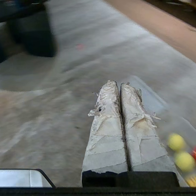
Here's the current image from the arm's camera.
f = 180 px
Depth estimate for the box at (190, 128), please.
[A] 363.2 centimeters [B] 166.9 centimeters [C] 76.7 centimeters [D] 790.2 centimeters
[C] 76.7 centimeters
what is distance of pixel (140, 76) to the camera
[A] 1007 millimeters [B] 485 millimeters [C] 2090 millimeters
[A] 1007 millimeters
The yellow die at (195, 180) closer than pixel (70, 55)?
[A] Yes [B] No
[A] Yes
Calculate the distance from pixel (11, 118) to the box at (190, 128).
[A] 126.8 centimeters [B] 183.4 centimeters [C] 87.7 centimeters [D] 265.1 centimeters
[C] 87.7 centimeters
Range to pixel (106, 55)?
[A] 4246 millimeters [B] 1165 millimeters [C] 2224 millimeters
[B] 1165 millimeters
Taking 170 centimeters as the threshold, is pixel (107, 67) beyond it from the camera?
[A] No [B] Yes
[A] No
